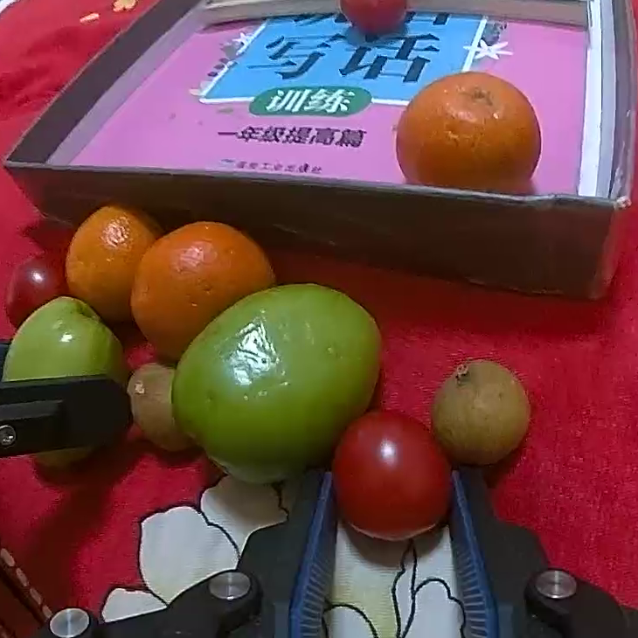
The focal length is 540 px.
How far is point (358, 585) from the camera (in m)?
0.116
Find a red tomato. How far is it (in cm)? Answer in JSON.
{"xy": [389, 464], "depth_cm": 10.6}
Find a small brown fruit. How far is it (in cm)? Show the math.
Location: (481, 409)
Endpoints: (446, 380), (515, 449)
Apparent size = √((515 - 446)² + (449 - 380)²) = 98 px
Real size ≈ 2.2 cm
Depth = focal length × real size / apparent size = 540 × 2.2 / 98 = 12.1 cm
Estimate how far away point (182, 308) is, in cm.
13.1
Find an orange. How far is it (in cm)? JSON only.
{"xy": [199, 266], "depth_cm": 13.2}
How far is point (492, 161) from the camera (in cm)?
13.0
